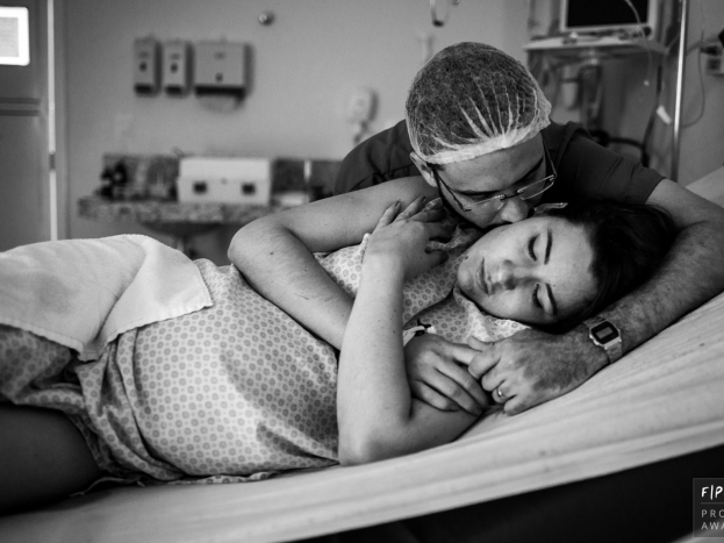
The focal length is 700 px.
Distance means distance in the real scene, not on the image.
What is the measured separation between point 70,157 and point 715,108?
3403mm

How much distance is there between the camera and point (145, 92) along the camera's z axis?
4009 millimetres

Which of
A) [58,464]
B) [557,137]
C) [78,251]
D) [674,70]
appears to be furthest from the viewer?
[674,70]

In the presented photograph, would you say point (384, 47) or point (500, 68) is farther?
point (384, 47)

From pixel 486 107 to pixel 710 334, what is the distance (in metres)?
0.58

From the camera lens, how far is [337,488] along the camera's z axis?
0.85 m

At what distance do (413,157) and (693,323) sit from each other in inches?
26.0

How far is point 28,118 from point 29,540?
3.72 metres

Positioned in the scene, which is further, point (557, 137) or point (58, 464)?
point (557, 137)

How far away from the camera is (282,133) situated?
4100 millimetres

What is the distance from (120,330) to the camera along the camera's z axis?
1.20m

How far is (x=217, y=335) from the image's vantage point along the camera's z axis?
3.81 ft

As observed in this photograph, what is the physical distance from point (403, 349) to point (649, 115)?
9.04ft

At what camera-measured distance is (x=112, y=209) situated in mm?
3511

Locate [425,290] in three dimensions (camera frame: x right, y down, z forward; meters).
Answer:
(0.12, 0.04, 1.35)

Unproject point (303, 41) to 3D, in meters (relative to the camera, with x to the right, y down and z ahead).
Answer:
(-0.34, -1.33, 4.05)

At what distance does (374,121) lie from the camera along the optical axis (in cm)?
410

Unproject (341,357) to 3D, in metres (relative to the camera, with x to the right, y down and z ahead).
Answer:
(-0.03, 0.14, 1.11)

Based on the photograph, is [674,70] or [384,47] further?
[384,47]

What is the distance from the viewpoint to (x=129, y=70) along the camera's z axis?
159 inches

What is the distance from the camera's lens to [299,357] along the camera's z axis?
3.94ft

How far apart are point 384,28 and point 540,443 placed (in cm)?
361

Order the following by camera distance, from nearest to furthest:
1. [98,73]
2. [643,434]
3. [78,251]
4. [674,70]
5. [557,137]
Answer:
[643,434], [78,251], [557,137], [674,70], [98,73]
